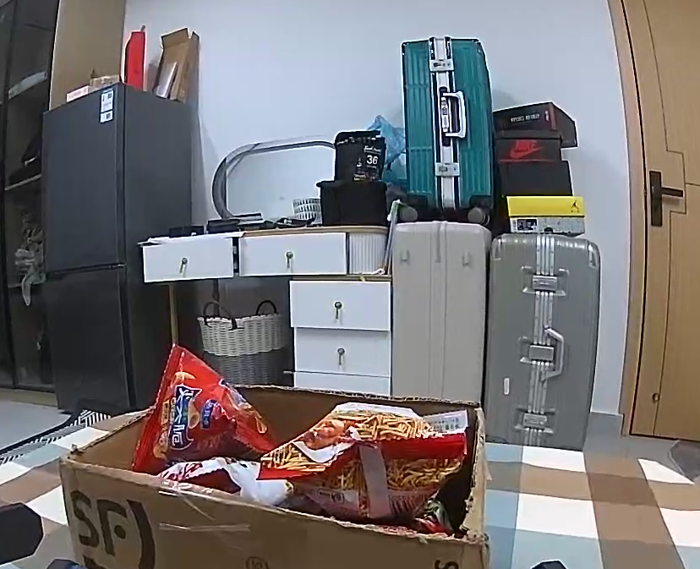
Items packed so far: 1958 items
I need to know which of the spot at (653,287) and the spot at (355,475) is farther from the camera.
=> The spot at (653,287).
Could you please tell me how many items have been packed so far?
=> So far, 1958 items have been packed.
Compute the depth of the orange bag at (369,465) in camera coordinates.
=> 0.7 ft.
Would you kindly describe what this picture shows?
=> An open cardboard box of packaged snacks sits on a checked cloth, with suitcases, a white dressing table with drawers, a dark fridge and a wooden door behind it.
How far into the scene is the red bag at (191,423), counting from the camera?
=> 0.8 ft.
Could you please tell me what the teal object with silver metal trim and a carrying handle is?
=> It is a hard-shell suitcase.
